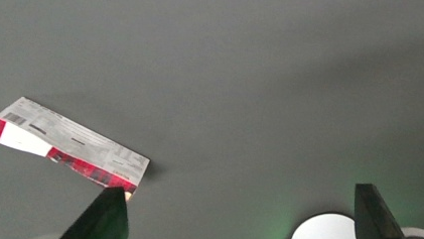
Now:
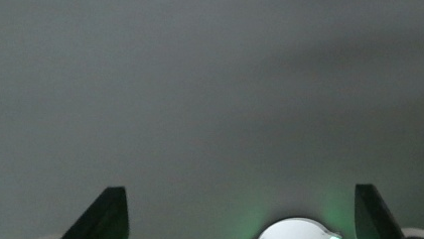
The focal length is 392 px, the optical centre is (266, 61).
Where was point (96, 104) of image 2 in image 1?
[111, 123]
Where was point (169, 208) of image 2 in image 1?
[197, 220]
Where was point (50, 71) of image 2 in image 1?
[64, 96]
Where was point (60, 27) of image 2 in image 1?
[68, 53]
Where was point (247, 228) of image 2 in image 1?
[278, 231]
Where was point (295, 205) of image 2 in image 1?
[323, 200]
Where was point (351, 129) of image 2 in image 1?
[365, 112]
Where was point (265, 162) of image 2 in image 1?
[284, 159]
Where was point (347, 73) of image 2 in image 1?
[350, 55]
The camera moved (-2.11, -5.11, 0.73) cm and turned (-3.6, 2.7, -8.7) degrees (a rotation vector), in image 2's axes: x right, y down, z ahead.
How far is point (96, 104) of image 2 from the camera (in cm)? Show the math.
Match in image 1: (111, 123)
Lens distortion: small
Corrected for the turn = (111, 123) rotated by (3.6, -2.7, 8.7) degrees = (84, 73)
Parallax in y = 73 - 104 = -31 px
Pixels from centre = 73 - 61 = 12 px
Depth = (focal length × move down - pixels from centre × move ahead) / parallax = (392 × (-5.11) - 12 × 0.73) / (-31) = (-2003.12 - 8.76) / (-31) = -2011.88 / (-31) = 64.9 cm
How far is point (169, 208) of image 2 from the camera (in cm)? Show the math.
Match in image 1: (197, 220)
Lens distortion: small
Corrected for the turn = (197, 220) rotated by (3.6, -2.7, 8.7) degrees = (158, 180)
Parallax in y = 180 - 208 = -28 px
Pixels from centre = 180 - 61 = 119 px
Depth = (focal length × move down - pixels from centre × move ahead) / parallax = (392 × (-5.11) - 119 × 0.73) / (-28) = (-2003.12 - 86.87) / (-28) = -2089.99 / (-28) = 74.6 cm
